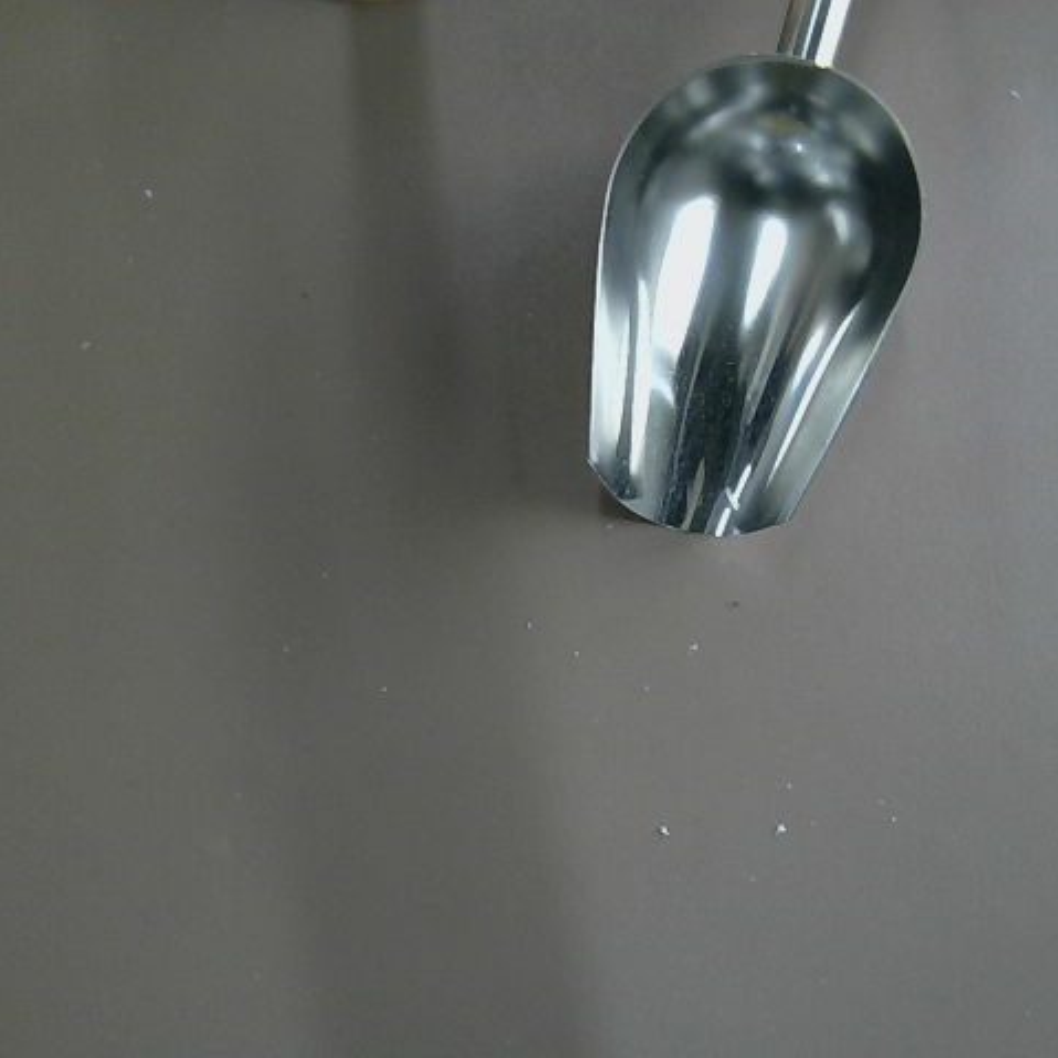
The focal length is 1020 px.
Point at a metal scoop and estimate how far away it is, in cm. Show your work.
Pixel: (758, 241)
Opposite edges: (601, 244), (903, 282)
Size in pixels = sqrt((903 - 601)^2 + (282 - 244)^2) = 304 px
Physical size: about 9.6 cm
Depth = focal length * physical size / size in pixels = 1020 * 9.6 / 304 = 32.2 cm
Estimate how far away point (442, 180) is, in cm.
34.7
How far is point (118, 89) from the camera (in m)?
0.348
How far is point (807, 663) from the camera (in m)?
0.342
